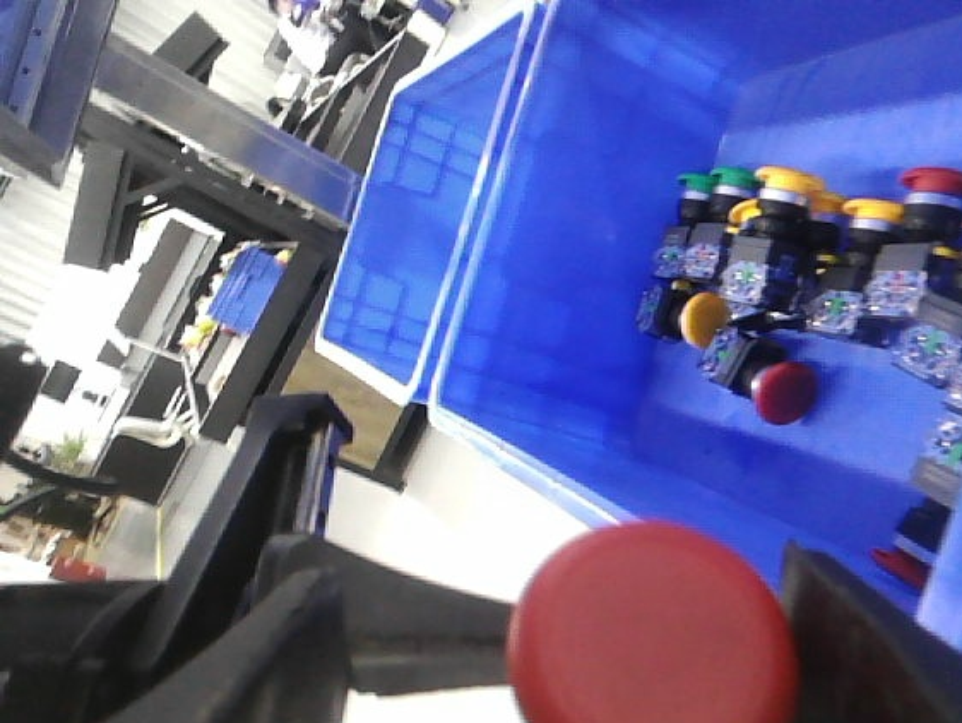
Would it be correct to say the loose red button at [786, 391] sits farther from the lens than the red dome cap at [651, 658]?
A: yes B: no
A
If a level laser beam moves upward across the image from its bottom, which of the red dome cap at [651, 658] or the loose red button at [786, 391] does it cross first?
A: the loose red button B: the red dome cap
B
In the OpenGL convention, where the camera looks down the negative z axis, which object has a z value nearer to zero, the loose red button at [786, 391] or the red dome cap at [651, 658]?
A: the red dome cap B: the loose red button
A
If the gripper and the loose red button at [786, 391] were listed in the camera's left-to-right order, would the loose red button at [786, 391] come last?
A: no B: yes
B
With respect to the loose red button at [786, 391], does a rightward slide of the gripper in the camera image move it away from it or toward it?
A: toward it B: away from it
A
